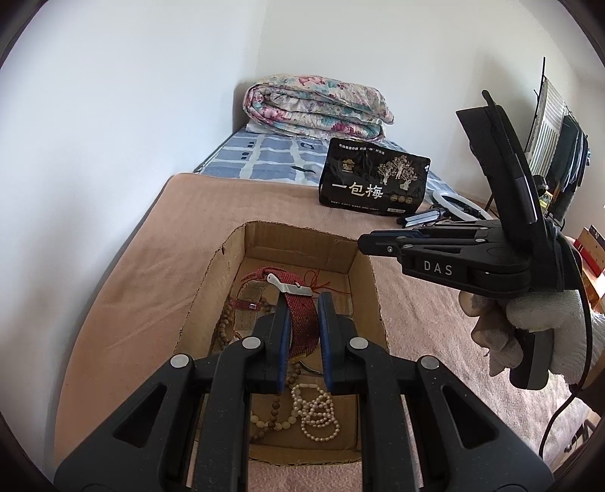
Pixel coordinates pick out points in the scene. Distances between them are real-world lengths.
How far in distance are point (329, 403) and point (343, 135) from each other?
112.5 centimetres

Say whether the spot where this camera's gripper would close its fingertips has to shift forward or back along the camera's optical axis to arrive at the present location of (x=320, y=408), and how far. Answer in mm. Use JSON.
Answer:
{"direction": "forward", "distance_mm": 46}

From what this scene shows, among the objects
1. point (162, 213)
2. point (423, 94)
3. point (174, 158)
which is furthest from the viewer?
point (423, 94)

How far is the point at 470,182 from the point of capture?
5.712 feet

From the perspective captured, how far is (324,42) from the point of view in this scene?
3.635 ft

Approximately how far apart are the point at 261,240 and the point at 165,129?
348 millimetres

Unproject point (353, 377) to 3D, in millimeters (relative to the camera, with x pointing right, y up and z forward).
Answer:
(16, -45, 64)

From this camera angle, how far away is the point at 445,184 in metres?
0.910

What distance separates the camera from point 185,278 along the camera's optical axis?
11.10 inches

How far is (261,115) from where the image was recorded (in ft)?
3.117

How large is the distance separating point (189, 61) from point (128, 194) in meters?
0.367

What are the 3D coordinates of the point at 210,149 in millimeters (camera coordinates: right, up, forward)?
(-328, 314, 741)

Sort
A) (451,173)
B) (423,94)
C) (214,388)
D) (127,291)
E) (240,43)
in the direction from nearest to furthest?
(214,388) → (127,291) → (240,43) → (423,94) → (451,173)

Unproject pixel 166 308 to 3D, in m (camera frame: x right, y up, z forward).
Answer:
(-0.165, -0.084, 0.238)

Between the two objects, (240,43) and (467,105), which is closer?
(240,43)

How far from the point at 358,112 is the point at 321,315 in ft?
3.713

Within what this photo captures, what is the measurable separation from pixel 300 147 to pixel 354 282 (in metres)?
0.736

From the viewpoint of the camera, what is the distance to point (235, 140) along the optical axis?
89.5 cm

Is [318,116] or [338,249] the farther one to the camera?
[318,116]

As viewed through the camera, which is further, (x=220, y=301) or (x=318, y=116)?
(x=318, y=116)

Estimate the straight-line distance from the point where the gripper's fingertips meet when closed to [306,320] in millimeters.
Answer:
29

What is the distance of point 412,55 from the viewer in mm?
1131

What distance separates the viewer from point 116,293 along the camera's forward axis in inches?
9.05

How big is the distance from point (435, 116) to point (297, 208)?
164.3cm

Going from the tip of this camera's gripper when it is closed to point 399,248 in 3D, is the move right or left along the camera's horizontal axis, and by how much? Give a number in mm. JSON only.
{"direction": "right", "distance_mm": 73}

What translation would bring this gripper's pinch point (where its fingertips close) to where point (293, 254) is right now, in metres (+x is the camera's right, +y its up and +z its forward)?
(-0.013, 0.012, 0.194)

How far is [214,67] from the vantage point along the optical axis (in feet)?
1.864
